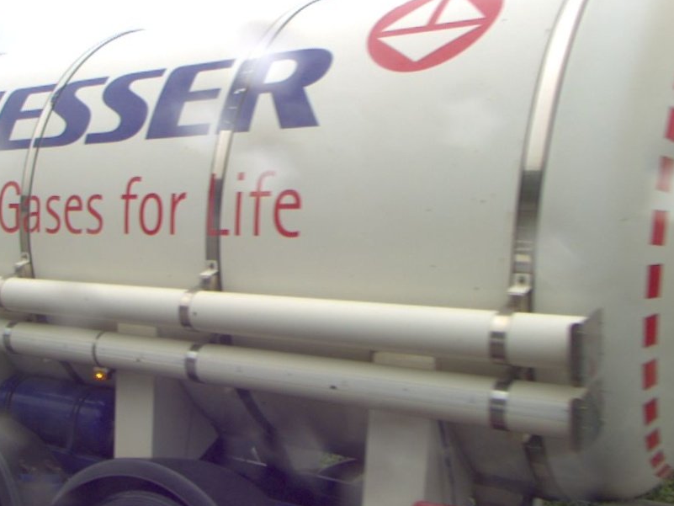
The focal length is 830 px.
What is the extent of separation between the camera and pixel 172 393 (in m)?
3.51

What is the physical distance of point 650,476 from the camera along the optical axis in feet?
10.2

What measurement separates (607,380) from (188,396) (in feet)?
5.50

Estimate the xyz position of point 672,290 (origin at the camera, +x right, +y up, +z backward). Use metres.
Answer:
(1.03, -0.13, -2.77)

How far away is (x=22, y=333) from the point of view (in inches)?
150

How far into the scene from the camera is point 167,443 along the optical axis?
11.7ft

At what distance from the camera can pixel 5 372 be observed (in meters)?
4.11

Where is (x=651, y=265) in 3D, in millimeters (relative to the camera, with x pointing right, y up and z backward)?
(924, -50, -2667)

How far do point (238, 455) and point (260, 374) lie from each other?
6.78ft

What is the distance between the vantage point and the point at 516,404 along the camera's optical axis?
2.52m

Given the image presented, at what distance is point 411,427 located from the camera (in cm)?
289

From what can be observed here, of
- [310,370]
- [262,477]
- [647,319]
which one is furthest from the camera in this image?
[262,477]

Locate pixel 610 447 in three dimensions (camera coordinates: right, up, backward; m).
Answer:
(0.85, -0.59, -2.70)

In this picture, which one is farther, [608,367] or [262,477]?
[262,477]

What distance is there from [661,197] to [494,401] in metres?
0.78

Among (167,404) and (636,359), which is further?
(167,404)

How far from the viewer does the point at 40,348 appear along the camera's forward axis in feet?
12.1

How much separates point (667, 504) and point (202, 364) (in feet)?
5.76

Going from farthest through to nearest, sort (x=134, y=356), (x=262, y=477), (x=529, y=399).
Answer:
(x=262, y=477), (x=134, y=356), (x=529, y=399)

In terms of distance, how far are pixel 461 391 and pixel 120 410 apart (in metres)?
1.69

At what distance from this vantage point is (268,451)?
4686 mm

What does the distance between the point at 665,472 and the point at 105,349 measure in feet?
7.31

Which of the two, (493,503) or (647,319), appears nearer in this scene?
(647,319)
